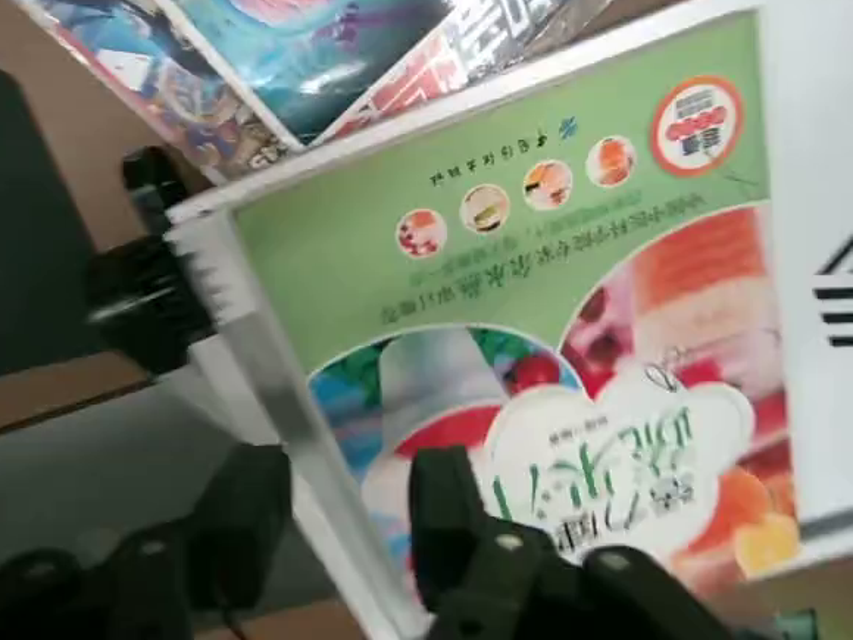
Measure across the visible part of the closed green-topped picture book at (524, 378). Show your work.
Real size ≈ 16.8 cm
Endpoints: (342, 448), (773, 283)
Size in the image = √((773 − 342)² + (448 − 283)²) = 462 px
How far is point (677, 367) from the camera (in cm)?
21.5
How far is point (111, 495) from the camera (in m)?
0.385
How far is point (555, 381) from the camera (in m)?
0.208
